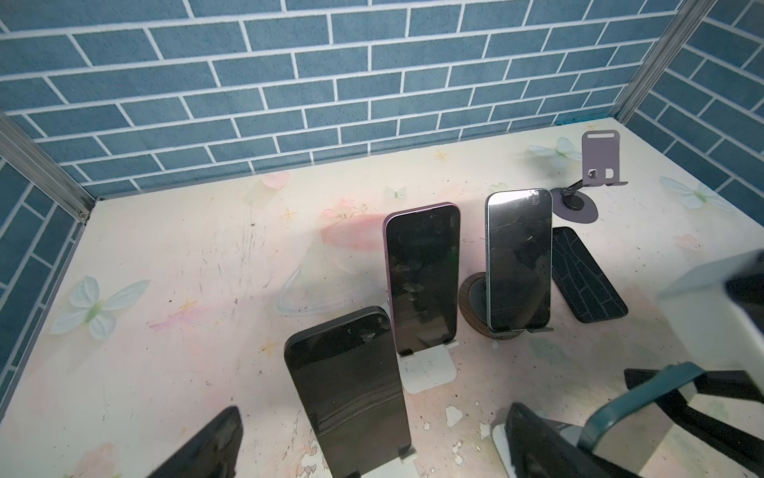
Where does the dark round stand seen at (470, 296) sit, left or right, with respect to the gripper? Right.
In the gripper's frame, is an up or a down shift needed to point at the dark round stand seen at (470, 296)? Down.
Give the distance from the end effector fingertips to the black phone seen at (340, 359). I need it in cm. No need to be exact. 9 cm.
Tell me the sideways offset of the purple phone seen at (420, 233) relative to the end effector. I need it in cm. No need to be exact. Right 4 cm.
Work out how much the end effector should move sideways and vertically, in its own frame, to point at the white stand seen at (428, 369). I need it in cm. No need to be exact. Right 6 cm; down 16 cm.
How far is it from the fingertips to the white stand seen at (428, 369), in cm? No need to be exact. 24 cm.
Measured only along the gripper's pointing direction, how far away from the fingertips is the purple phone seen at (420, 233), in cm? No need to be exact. 15 cm.
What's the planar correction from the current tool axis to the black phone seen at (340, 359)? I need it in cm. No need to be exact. Left 2 cm; down 5 cm.
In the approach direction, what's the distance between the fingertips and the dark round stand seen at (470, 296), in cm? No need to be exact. 24 cm.
